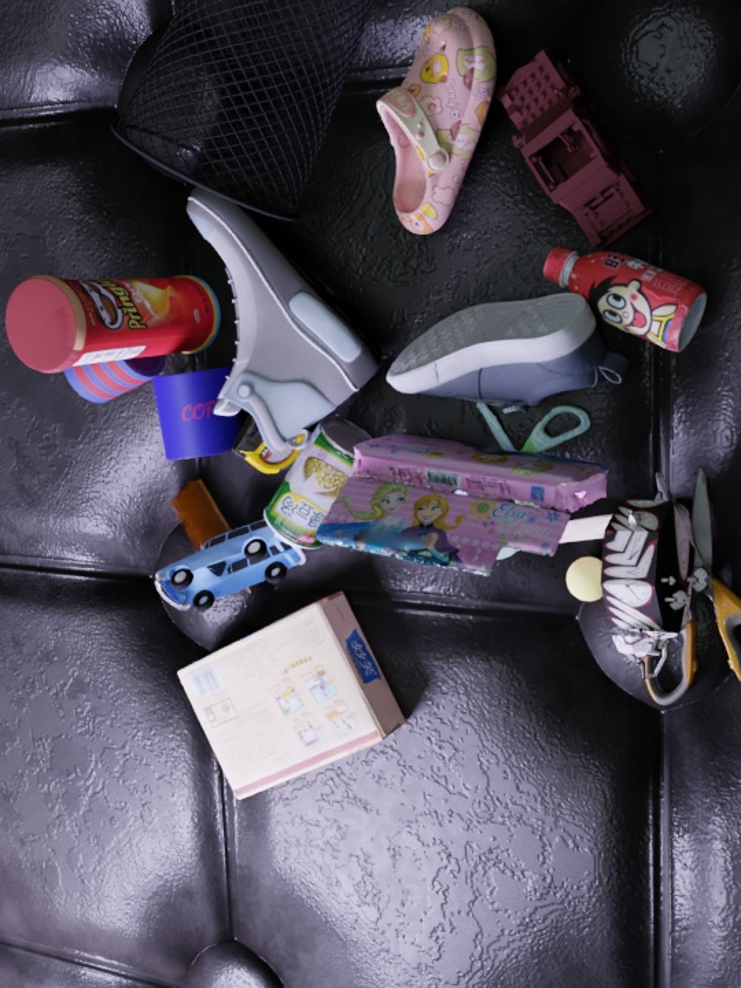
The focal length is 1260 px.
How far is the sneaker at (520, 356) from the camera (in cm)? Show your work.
Edge pixels: (391, 387), (620, 356)
True span across the view ≈ 20.6 cm
Span in the image = √((620 - 391)² + (387 - 356)²) = 231 px
Depth = focal length · true span / span in the image = 1260 · 20.6 / 231 = 112.4 cm
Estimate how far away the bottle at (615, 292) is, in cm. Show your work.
Edge pixels: (546, 257), (700, 323)
True span across the view ≈ 14.3 cm
Span in the image = √((700 - 546)² + (323 - 257)²) = 168 px
Depth = focal length · true span / span in the image = 1260 · 14.3 / 168 = 107.2 cm
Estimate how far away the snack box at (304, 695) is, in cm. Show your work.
Edge pixels: (208, 740), (375, 658)
True span across the view ≈ 19.4 cm
Span in the image = √((375 - 208)² + (740 - 658)²) = 186 px
Depth = focal length · true span / span in the image = 1260 · 19.4 / 186 = 131.4 cm
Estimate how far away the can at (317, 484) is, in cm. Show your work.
Edge pixels: (343, 419), (285, 541)
True span across the view ≈ 13.2 cm
Span in the image = √((343 - 285)² + (541 - 419)²) = 135 px
Depth = focal length · true span / span in the image = 1260 · 13.2 / 135 = 123.2 cm
